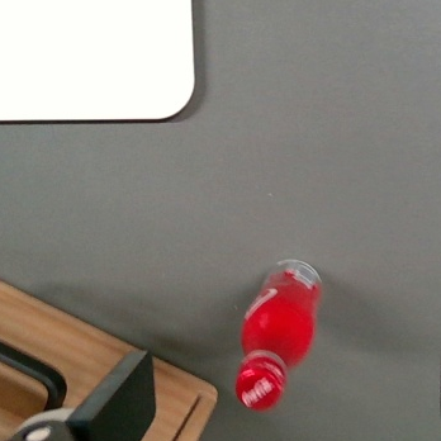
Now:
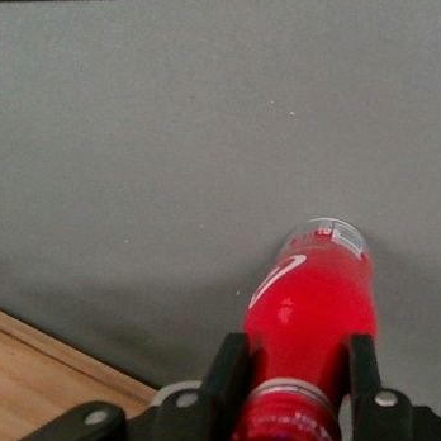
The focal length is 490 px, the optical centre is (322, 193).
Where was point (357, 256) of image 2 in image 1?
[309, 287]
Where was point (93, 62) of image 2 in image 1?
[142, 162]
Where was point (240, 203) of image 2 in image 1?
[236, 250]
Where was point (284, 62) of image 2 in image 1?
[264, 163]
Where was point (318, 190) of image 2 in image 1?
[286, 243]
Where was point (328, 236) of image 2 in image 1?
[292, 275]
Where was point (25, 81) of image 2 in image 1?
[98, 174]
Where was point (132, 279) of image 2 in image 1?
[166, 299]
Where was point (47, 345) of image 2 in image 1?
[114, 342]
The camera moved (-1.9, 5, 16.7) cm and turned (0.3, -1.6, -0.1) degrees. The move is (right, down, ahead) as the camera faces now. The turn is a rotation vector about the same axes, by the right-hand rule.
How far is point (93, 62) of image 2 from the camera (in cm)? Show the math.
Same point in image 1: (142, 162)
Lens distortion: small
With the camera's turn undone = (142, 162) rotated by (-0.3, 1.6, 0.1) degrees = (157, 165)
Parallax in y = 165 - 62 = 103 px
Pixels from centre = 165 - 193 = -28 px
Depth = (focal length * move down - pixels from centre * move ahead) / parallax = (490 * 5 - (-28) * 16.7) / 103 = (2450 - (-467.6)) / 103 = 2917.6 / 103 = 28.3 cm
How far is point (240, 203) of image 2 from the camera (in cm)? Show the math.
Same point in image 1: (236, 250)
Lens distortion: small
With the camera's turn undone = (236, 250) rotated by (-0.3, 1.6, 0.1) degrees = (250, 252)
Parallax in y = 252 - 203 = 49 px
Pixels from centre = 252 - 193 = 59 px
Depth = (focal length * move down - pixels from centre * move ahead) / parallax = (490 * 5 - 59 * 16.7) / 49 = (2450 - 985.3) / 49 = 1464.7 / 49 = 29.9 cm
